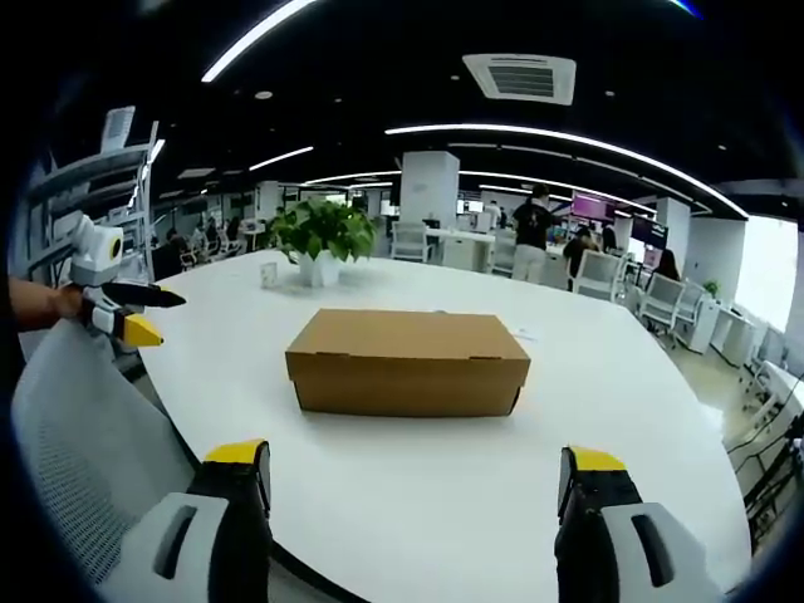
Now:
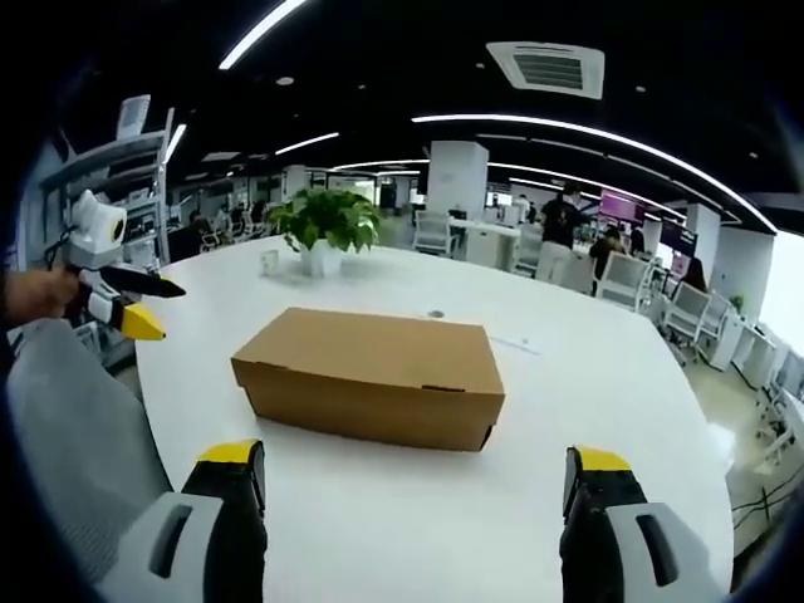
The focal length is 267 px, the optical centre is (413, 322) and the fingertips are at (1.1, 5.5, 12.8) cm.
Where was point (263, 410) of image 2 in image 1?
[309, 401]
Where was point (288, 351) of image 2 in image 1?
[339, 342]
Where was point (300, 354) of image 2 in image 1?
[354, 343]
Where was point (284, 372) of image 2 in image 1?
[345, 359]
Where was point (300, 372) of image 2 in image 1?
[361, 357]
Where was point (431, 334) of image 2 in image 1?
[457, 322]
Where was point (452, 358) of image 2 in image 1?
[481, 337]
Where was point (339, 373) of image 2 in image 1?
[393, 355]
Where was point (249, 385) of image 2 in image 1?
[298, 377]
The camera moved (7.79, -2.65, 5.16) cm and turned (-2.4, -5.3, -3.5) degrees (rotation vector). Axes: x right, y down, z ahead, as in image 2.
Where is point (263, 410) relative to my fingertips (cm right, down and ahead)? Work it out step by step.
In image 1: (309, 401)
Lens distortion: too large to triangulate
Depth: about 28.1 cm
Right of the camera: about -18.8 cm
Down from the camera: about 10.9 cm
From the fingertips = (right, down, depth) - fingertips = (-18.8, 10.9, 28.1) - (1.1, 5.5, 12.8) = (-19.9, 5.4, 15.3) cm
If I closed now, would that point be between the fingertips? no
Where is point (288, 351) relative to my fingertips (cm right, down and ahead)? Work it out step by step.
In image 1: (339, 342)
Lens distortion: too large to triangulate
Depth: about 27.2 cm
Right of the camera: about -13.9 cm
Down from the camera: about 3.1 cm
From the fingertips = (right, down, depth) - fingertips = (-13.9, 3.1, 27.2) - (1.1, 5.5, 12.8) = (-15.0, -2.4, 14.4) cm
If I closed now, would that point be between the fingertips? no
